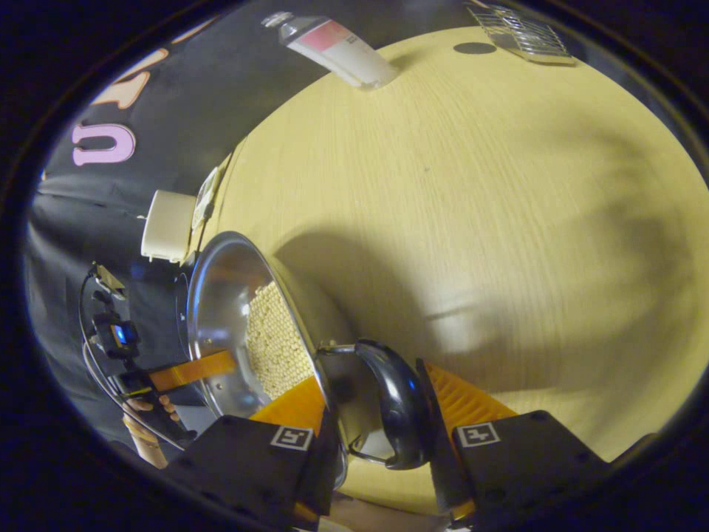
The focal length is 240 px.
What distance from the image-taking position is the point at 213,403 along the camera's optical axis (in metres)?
0.213

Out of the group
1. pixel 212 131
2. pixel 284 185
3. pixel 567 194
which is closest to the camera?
pixel 567 194

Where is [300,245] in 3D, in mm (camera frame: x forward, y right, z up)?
(236, -55, 23)

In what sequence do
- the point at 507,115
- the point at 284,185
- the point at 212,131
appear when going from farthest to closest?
the point at 212,131 → the point at 284,185 → the point at 507,115

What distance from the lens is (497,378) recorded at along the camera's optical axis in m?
0.110

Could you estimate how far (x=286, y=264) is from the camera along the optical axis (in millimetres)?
246

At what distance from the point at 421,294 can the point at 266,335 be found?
176mm

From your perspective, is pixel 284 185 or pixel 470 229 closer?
pixel 470 229

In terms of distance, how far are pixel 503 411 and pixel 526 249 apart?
10.1cm

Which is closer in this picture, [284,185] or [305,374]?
[305,374]

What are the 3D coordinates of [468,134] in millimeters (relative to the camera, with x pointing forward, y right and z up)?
(139, 83, 115)

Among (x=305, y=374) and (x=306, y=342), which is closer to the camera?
(x=306, y=342)

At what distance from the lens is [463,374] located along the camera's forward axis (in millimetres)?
125

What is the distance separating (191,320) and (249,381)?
0.116 meters

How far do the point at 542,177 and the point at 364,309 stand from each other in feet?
0.548

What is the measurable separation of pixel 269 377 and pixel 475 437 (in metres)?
0.237

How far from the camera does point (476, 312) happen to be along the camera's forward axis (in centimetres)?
12.6

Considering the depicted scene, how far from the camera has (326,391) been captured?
0.095 meters

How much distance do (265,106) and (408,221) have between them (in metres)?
0.461

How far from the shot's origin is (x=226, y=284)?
0.245 m

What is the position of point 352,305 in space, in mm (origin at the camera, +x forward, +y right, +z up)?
(185, -2, -35)

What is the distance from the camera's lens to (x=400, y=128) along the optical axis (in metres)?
0.179

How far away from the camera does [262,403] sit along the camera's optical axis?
22.6 cm
